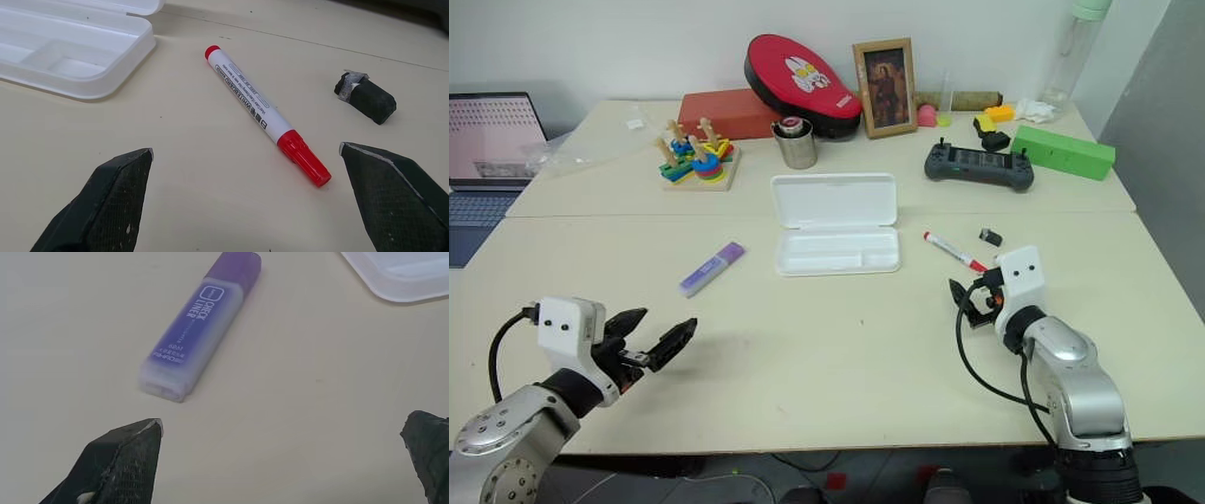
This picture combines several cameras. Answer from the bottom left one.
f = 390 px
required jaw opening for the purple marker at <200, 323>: 2.6 centimeters
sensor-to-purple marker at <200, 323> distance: 20.0 centimeters
